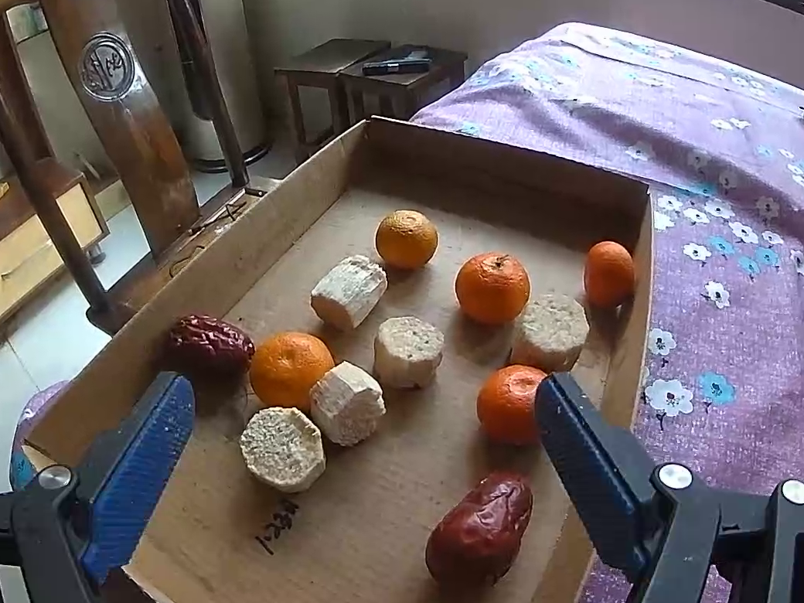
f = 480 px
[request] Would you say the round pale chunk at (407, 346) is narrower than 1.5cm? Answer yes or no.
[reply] no
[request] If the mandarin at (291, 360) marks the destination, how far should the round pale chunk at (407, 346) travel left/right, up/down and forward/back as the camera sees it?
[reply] 4.7cm left, 0.4cm down, 1.0cm back
